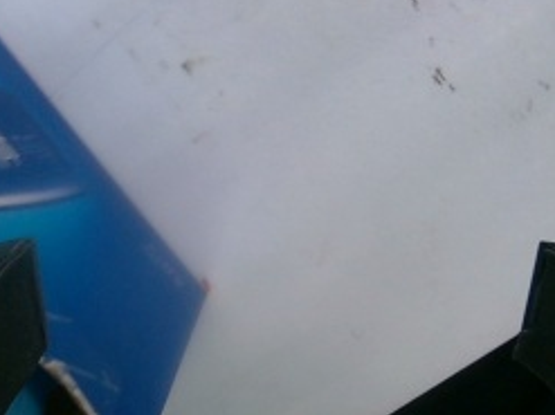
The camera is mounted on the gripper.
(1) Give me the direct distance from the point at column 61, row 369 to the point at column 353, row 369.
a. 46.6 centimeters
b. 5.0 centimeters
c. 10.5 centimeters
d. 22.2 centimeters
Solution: d
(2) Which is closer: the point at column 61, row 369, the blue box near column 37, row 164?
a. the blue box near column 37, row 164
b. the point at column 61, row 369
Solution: b
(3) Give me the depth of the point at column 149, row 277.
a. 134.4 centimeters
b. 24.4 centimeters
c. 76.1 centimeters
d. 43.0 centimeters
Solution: b
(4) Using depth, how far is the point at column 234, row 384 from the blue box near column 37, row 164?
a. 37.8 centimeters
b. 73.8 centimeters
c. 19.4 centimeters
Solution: c
